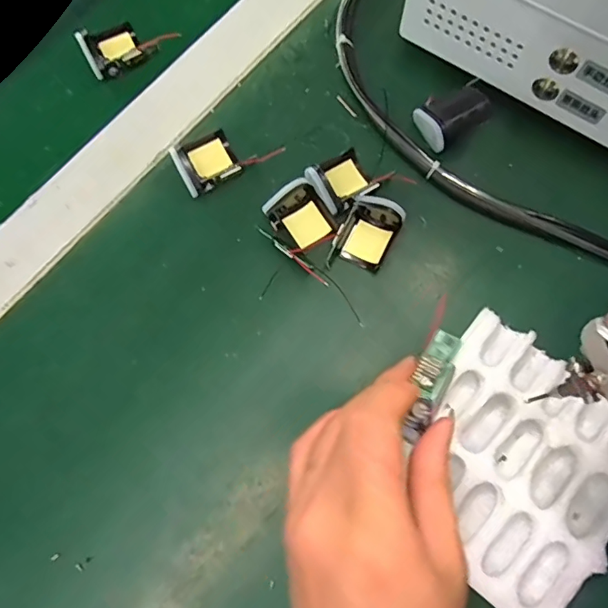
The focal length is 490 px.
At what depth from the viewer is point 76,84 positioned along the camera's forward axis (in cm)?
38.1

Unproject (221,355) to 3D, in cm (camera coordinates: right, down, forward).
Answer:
(-5.2, 3.3, 31.4)

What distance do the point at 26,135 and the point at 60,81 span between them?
5.0 cm

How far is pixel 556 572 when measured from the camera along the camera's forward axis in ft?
0.887

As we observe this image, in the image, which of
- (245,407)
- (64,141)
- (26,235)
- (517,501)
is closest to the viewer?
(517,501)

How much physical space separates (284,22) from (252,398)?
28.8 cm

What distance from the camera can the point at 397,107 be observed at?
387 mm

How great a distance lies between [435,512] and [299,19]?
362mm

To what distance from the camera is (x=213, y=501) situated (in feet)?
0.946

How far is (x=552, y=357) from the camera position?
30.3 centimetres

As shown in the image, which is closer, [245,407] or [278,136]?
[245,407]

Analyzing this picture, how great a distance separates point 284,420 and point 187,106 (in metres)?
0.234

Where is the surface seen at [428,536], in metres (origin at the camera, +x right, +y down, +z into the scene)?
(0.049, 0.092, 0.196)

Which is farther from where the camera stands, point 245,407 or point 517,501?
point 245,407

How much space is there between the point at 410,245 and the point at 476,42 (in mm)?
140

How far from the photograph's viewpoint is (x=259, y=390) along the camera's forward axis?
0.308 metres

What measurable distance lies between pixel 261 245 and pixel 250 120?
100 mm

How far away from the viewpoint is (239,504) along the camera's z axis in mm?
287

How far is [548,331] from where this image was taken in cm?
30.7

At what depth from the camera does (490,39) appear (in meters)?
0.318

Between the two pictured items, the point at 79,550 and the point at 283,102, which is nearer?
the point at 79,550

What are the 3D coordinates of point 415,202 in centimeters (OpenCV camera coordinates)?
(7.7, -6.9, 33.7)

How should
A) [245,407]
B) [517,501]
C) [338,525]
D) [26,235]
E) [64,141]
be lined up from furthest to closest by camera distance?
[64,141] > [26,235] > [245,407] > [517,501] > [338,525]
